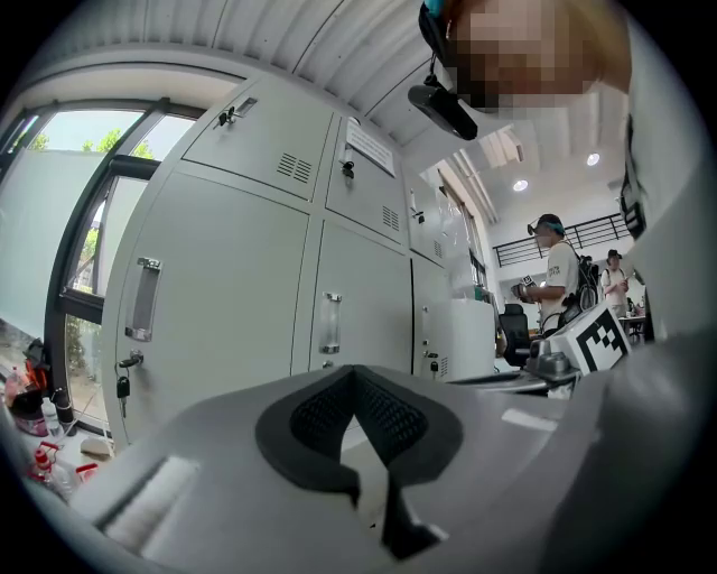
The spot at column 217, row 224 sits 20.5 centimeters from the camera.
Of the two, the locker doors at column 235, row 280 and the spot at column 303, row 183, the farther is the spot at column 303, row 183.
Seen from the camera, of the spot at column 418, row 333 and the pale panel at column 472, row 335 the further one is the pale panel at column 472, row 335.
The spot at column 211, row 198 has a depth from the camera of 19.9 centimeters.
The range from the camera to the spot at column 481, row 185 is 427.4 centimeters.
